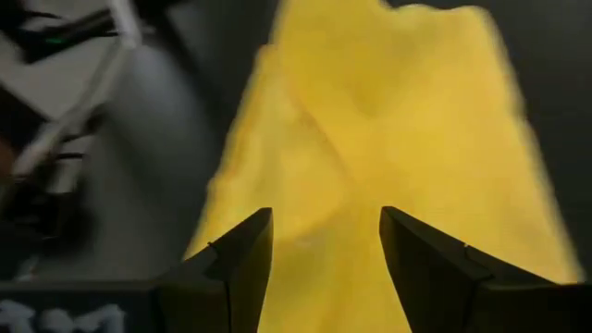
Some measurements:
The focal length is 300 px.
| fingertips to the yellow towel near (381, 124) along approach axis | 4 inches. |
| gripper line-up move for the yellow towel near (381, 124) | 2 inches to the right / 0 inches up. |
